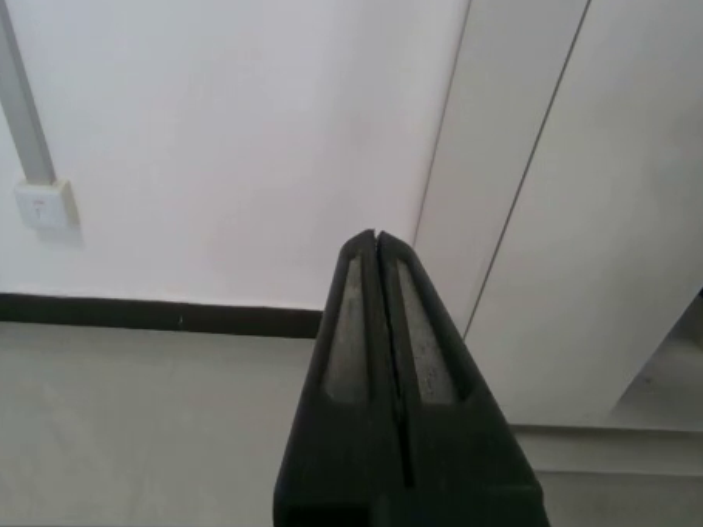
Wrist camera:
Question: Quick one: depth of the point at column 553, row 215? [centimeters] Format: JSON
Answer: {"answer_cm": 45.5}

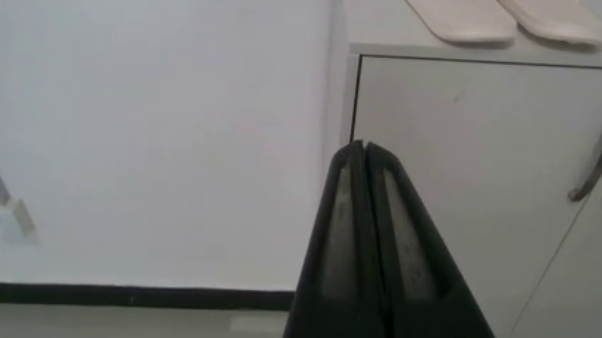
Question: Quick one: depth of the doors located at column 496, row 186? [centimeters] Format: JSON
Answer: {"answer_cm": 41.8}

